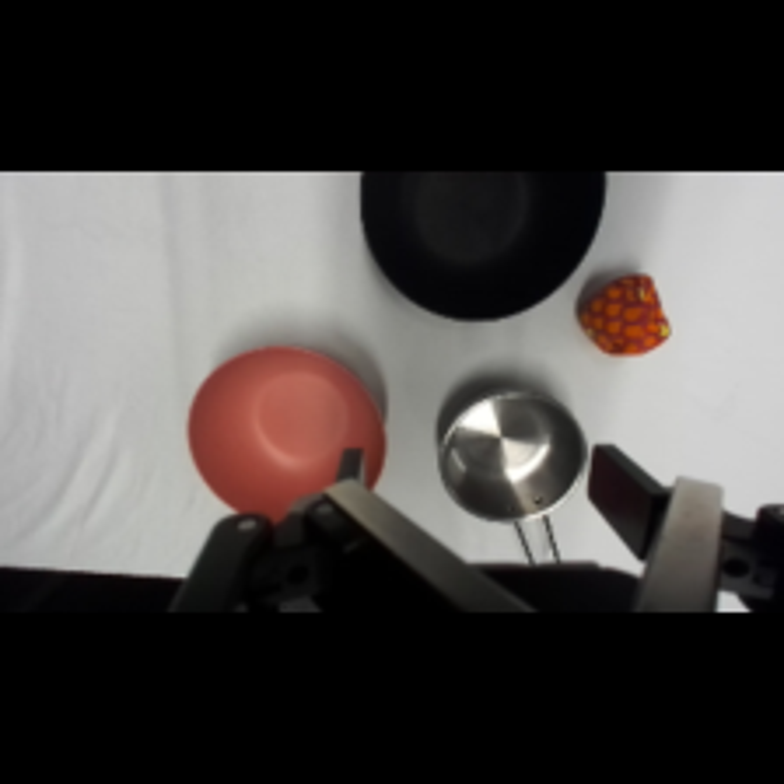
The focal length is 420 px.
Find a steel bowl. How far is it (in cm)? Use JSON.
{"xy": [512, 456], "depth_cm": 42.9}
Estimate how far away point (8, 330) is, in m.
0.401
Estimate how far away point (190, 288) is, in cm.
38.5
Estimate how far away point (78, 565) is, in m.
0.487
